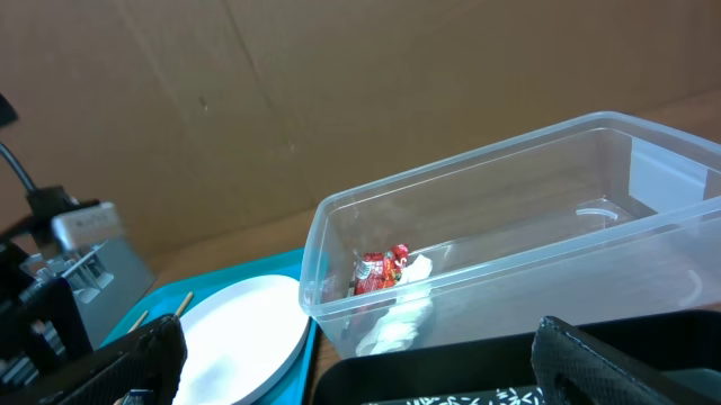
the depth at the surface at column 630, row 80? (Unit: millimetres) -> 550 millimetres
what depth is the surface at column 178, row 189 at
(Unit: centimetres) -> 65.2 centimetres
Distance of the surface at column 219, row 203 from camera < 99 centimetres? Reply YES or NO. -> YES
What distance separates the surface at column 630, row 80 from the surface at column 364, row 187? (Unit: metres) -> 0.462 metres
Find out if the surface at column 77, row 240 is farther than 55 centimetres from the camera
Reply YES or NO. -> NO
